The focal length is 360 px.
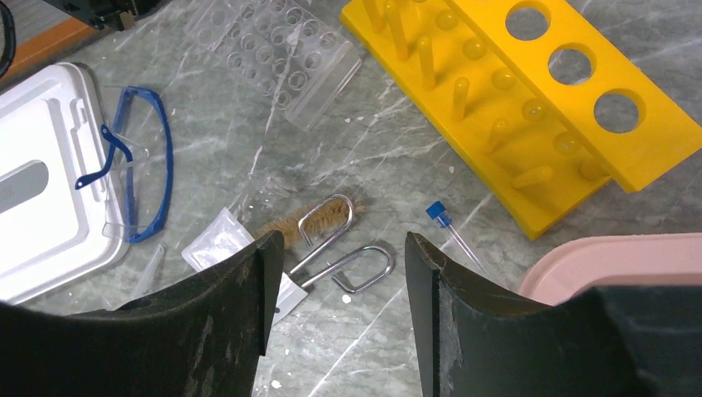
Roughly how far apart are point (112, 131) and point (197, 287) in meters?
0.34

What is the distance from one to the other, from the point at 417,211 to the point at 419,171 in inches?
1.22

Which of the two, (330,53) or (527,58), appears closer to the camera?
(527,58)

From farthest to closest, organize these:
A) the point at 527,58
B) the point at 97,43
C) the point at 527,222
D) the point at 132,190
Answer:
the point at 97,43 → the point at 132,190 → the point at 527,222 → the point at 527,58

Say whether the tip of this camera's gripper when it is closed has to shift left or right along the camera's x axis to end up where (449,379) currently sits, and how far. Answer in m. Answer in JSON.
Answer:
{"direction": "right", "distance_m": 0.027}

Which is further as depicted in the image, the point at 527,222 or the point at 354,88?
the point at 354,88

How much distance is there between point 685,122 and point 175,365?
218 millimetres

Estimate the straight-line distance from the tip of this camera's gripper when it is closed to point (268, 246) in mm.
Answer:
31

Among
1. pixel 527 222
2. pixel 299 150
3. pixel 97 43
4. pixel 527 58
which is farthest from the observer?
pixel 97 43

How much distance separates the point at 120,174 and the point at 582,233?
0.40 metres

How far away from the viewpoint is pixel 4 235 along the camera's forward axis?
0.36 m

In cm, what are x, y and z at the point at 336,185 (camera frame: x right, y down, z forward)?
(-1.7, -0.9, 29.7)

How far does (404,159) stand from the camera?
0.935 ft

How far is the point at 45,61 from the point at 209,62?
0.19 metres

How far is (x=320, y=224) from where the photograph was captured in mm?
285

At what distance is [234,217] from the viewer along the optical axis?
12.41 inches

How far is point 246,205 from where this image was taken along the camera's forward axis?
31.3cm

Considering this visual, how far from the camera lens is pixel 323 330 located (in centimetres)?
29.0

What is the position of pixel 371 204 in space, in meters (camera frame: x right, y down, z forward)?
(0.011, 0.006, 0.288)

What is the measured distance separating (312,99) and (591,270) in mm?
233

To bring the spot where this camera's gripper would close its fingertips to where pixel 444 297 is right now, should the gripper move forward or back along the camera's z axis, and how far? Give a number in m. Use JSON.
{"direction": "back", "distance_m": 0.065}

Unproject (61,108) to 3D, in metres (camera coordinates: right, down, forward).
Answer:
(-0.297, -0.088, 0.356)

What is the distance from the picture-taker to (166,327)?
6.1 cm

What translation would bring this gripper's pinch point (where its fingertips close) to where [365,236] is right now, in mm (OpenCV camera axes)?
(12, 13, 138)

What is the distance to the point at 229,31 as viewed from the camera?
33.1cm

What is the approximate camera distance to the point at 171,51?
0.35 metres

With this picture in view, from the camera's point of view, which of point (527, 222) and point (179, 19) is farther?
point (179, 19)
